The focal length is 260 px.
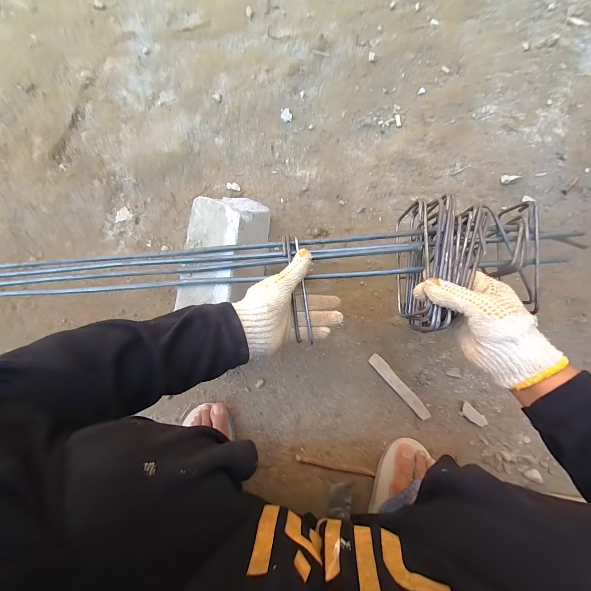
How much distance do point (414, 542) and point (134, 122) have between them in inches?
35.04

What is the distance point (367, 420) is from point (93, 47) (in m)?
1.134

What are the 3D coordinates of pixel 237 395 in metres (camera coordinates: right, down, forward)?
(-0.113, 0.196, 0.519)

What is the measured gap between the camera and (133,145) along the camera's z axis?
626 mm

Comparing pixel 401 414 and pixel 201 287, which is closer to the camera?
pixel 201 287

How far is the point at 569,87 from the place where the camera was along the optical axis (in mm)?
634

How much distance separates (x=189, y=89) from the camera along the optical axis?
0.671 m

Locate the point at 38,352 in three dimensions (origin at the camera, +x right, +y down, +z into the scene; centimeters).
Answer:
(-20.7, 4.5, 21.2)

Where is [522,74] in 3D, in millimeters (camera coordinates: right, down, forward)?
(554, -539, 646)

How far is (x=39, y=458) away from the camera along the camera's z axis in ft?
0.481

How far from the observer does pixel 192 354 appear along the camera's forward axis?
253 millimetres

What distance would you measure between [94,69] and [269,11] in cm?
48.7

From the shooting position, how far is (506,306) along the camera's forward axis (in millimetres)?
258

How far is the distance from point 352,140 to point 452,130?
23.0 cm

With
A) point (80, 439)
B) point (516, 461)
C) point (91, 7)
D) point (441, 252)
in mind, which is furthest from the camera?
point (91, 7)

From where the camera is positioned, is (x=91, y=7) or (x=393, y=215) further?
(x=91, y=7)

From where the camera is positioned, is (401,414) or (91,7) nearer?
(401,414)

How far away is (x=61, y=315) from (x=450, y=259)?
0.736 meters

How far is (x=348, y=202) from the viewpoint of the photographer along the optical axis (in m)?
0.602

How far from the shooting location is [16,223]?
1.949 feet

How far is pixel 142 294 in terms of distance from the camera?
567 millimetres

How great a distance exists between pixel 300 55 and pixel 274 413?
2.805 feet

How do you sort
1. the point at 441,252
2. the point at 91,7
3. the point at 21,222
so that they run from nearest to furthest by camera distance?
the point at 441,252 → the point at 21,222 → the point at 91,7
